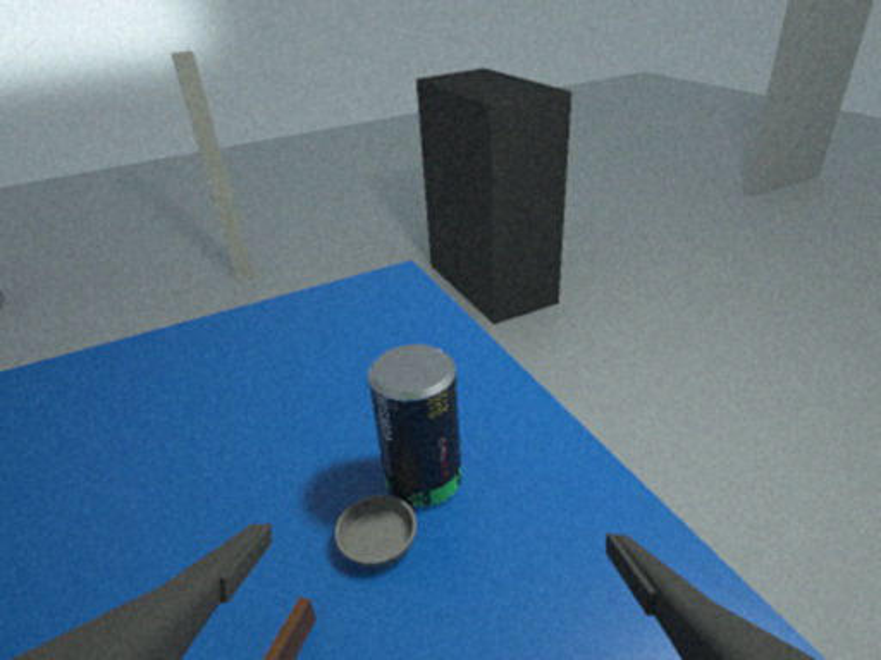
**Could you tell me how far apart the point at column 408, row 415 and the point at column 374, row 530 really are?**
around 10.8 cm

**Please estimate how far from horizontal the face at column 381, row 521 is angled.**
around 0 degrees

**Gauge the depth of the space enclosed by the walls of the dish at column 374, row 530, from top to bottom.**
around 1.2 cm

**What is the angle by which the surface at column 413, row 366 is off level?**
around 0 degrees

